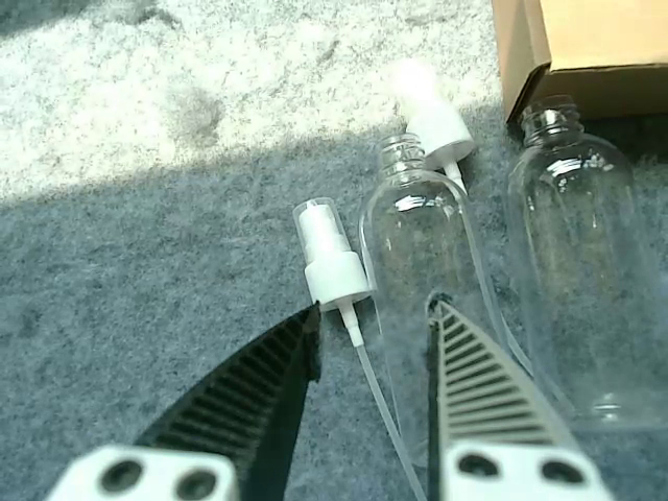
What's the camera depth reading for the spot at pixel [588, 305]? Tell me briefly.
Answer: 17.6 cm.
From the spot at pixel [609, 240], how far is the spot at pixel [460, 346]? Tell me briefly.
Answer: Roughly 10.5 cm in a straight line.
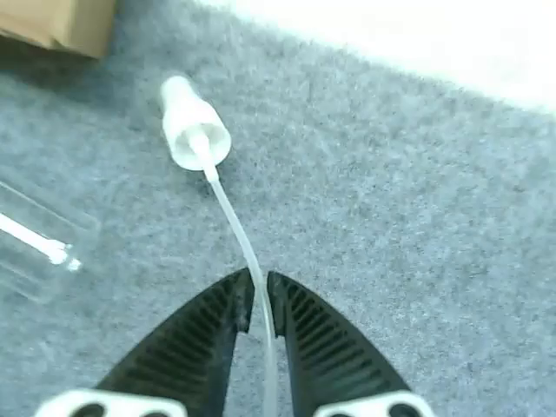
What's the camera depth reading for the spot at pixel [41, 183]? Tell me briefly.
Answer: 18.2 cm.
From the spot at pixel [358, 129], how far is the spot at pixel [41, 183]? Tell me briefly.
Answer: Roughly 15.1 cm in a straight line.
